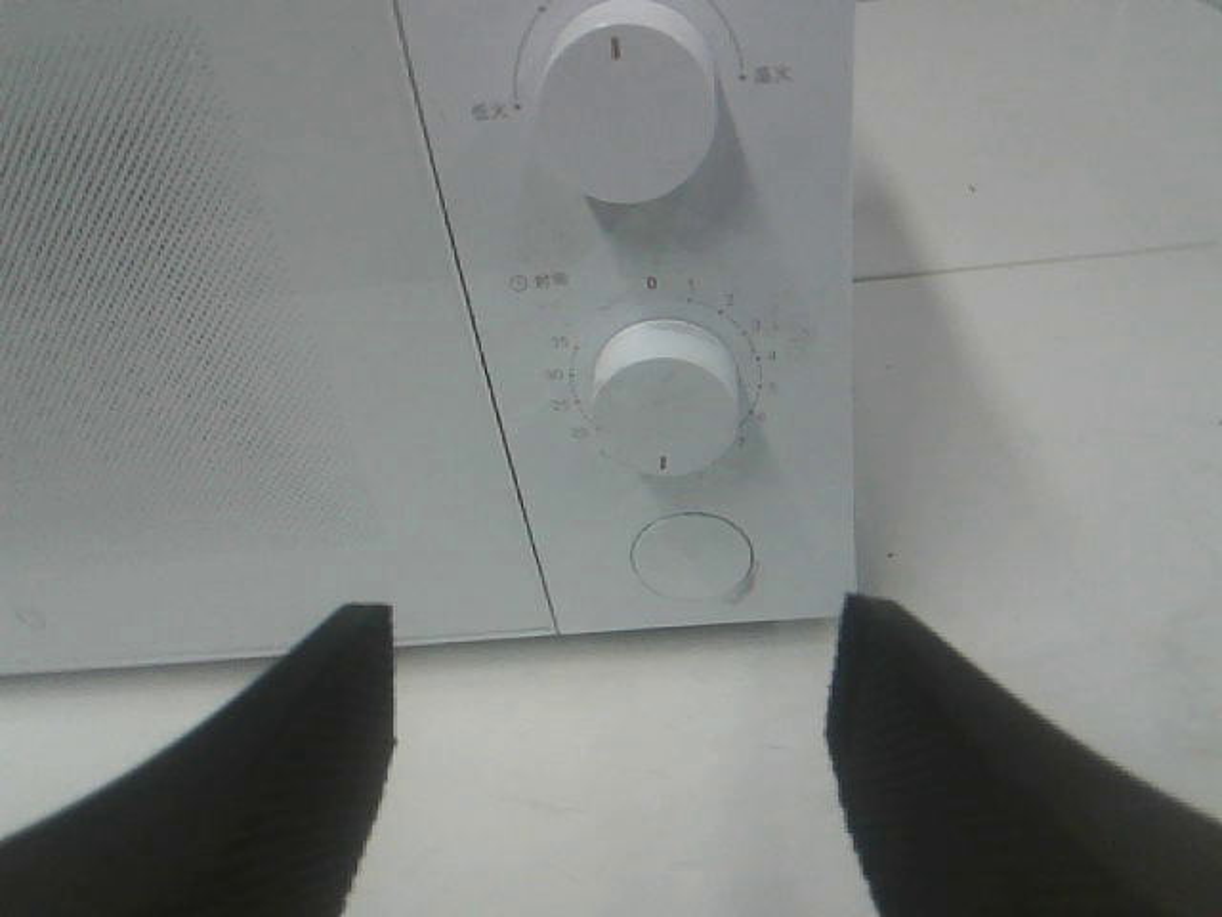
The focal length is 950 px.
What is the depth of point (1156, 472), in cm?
35.5
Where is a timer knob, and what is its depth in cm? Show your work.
Pixel: (663, 394)
Opposite edges: (668, 319), (668, 476)
Size in the image = 476 − 319 = 157 px
Real size ≈ 4.0 cm
Distance = focal length × real size ÷ size in the image = 950 × 4.0 ÷ 157 = 24.2 cm
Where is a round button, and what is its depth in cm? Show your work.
Pixel: (690, 558)
Opposite edges: (631, 556), (753, 556)
Size in the image = 753 − 631 = 122 px
Real size ≈ 3.6 cm
Distance = focal length × real size ÷ size in the image = 950 × 3.6 ÷ 122 = 28.0 cm
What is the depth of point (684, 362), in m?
0.224
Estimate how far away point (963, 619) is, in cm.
30.7
